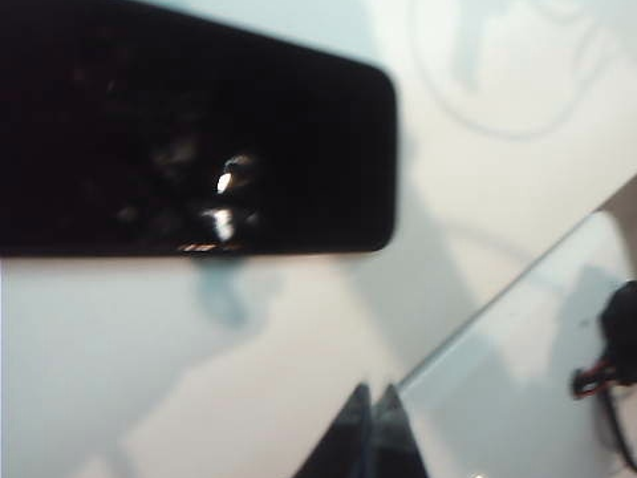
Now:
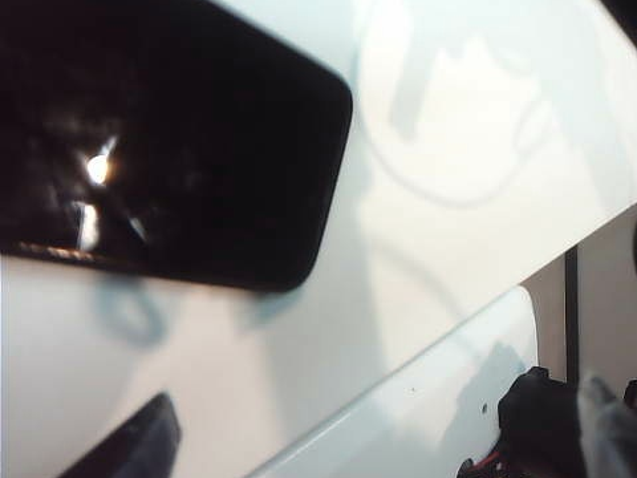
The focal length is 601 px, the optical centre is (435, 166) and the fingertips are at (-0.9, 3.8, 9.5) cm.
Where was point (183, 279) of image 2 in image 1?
[285, 253]
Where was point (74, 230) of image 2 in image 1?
[212, 229]
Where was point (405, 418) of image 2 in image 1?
[511, 340]
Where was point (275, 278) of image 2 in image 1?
[364, 241]
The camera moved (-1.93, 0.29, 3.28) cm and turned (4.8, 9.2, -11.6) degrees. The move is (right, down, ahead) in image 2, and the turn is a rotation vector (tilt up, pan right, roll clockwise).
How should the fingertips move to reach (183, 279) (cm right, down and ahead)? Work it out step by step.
In image 1: (285, 253)
Lens distortion: small, but the shift is too small to rely on once the turn is undone
Estimated depth ≈ 17.1 cm
Right of the camera = (x − centre x) × depth / focal length = (183 − 435) × 17.1 / 601 = -7.2 cm
Down from the camera = (y − centre y) × depth / focal length = (279 − 166) × 17.1 / 601 = 3.2 cm
Offset = (right, down, depth) − fingertips = (-7.2, 3.2, 17.1) − (-0.9, 3.8, 9.5) = (-6.3, -0.6, 7.6) cm
Would closing now pinch that exact spot? no
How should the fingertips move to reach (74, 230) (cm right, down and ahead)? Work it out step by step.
In image 1: (212, 229)
Lens distortion: small
Corrected for the turn = (212, 229) rotated by (-4.8, -9.2, 11.6) degrees = (77, 226)
Shift in y = 226 − 230 = -4 px, too small to triangulate
Estimated depth ≈ 14.5 cm
Right of the camera = (x − centre x) × depth / focal length = (74 − 435) × 14.5 / 601 = -8.7 cm
Down from the camera = (y − centre y) × depth / focal length = (230 − 166) × 14.5 / 601 = 1.5 cm
Offset = (right, down, depth) − fingertips = (-8.7, 1.5, 14.5) − (-0.9, 3.8, 9.5) = (-7.8, -2.3, 5.0) cm
Would closing now pinch that exact spot? no
